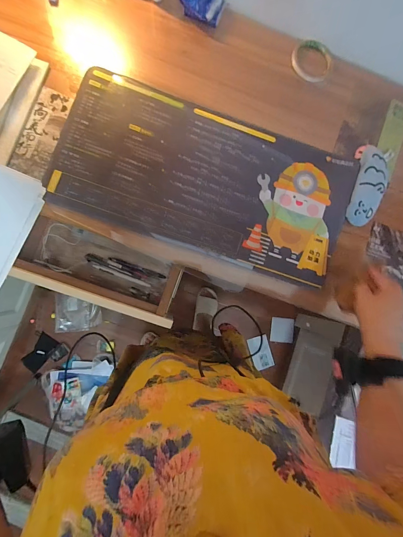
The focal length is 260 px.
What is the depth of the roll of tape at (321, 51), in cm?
55.8
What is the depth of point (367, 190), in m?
0.524
